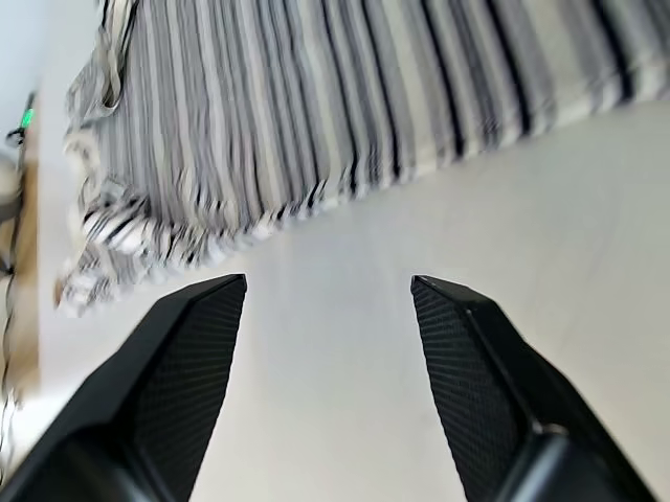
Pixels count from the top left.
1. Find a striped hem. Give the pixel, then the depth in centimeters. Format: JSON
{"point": [345, 124], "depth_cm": 15.3}
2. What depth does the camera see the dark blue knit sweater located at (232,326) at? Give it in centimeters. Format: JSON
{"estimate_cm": null}
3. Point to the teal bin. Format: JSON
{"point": null}
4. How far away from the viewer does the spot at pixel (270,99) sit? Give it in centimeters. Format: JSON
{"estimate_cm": 18.5}
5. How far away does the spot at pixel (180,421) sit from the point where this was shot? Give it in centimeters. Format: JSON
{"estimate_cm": 6.5}
